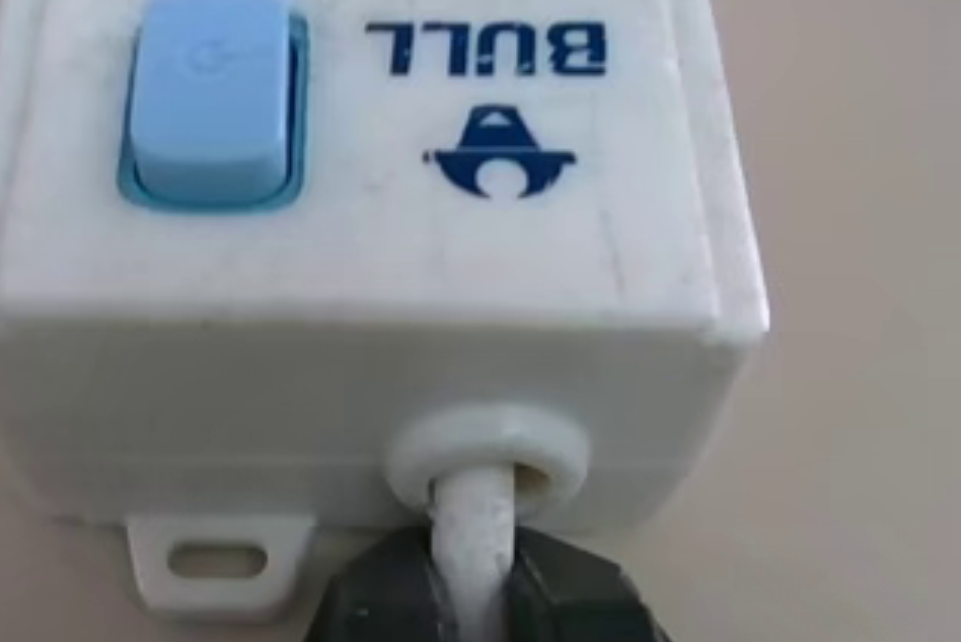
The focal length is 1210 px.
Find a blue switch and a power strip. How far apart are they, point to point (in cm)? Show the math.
Blue switch: at (211, 104), depth ≈ 8.5 cm
Power strip: at (354, 205), depth ≈ 8.6 cm
Difference across the image ≈ 1.2 cm
Depth difference = 8.6 - 8.5 = 0.1 cm
Straight-line distance = √(difference across the image² + depth difference²) = √(1.2² + 0.1²) = 1.2 cm
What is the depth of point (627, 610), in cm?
8.0
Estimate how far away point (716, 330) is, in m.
0.083
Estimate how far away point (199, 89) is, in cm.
8.6
